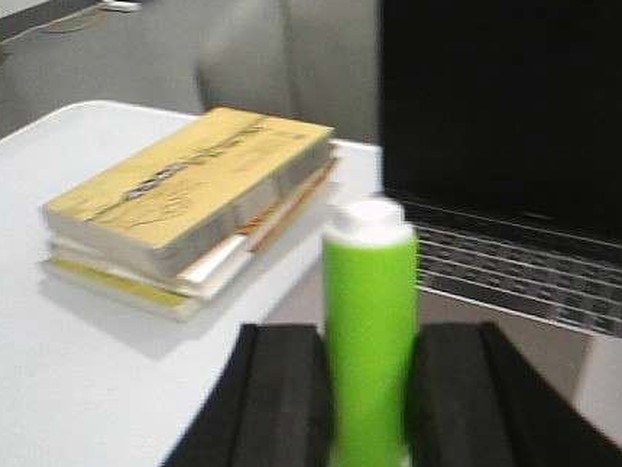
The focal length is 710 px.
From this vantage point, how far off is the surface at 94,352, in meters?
0.536 meters
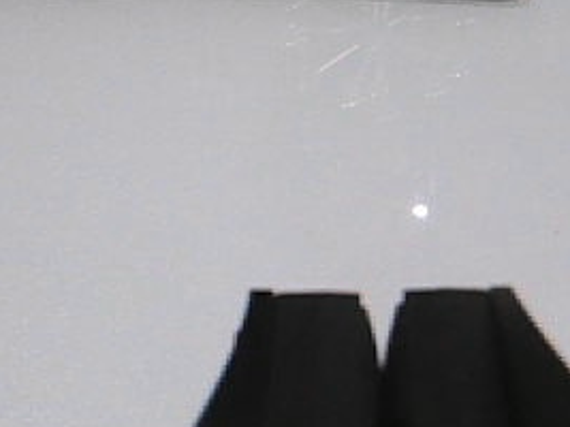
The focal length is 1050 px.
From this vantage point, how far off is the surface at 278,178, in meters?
0.451 meters
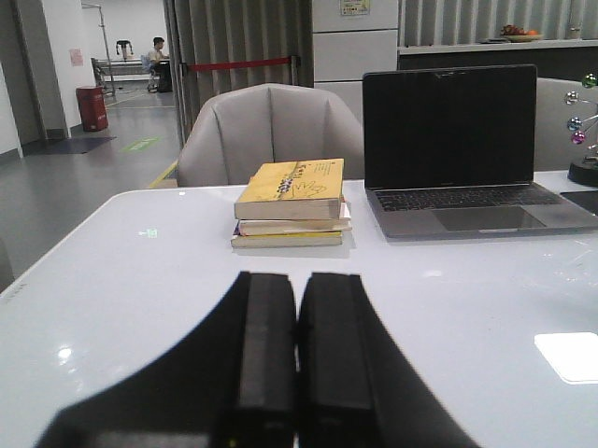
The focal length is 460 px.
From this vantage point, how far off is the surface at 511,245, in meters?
0.600 meters
